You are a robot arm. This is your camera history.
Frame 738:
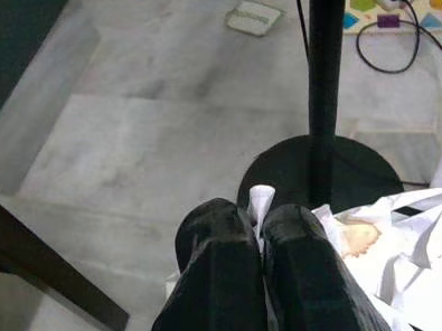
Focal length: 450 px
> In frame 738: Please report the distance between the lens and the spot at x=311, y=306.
6.1 centimetres
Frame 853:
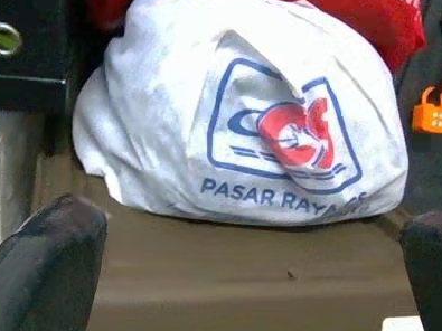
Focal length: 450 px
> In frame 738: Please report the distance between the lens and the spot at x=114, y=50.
109.5 centimetres
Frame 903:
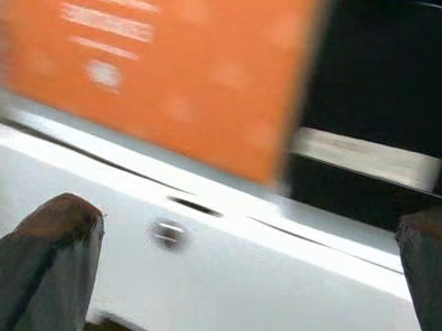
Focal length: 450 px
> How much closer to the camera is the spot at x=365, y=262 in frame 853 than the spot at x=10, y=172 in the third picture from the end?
53.5 centimetres
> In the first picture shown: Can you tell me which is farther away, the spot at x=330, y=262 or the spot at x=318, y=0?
the spot at x=318, y=0
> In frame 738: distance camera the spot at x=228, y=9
111.5 centimetres
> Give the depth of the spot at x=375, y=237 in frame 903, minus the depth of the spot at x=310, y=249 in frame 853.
-11.7 centimetres
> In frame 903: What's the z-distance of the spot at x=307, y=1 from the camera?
27.3 centimetres
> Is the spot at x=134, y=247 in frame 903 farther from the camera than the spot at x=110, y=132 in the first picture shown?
no
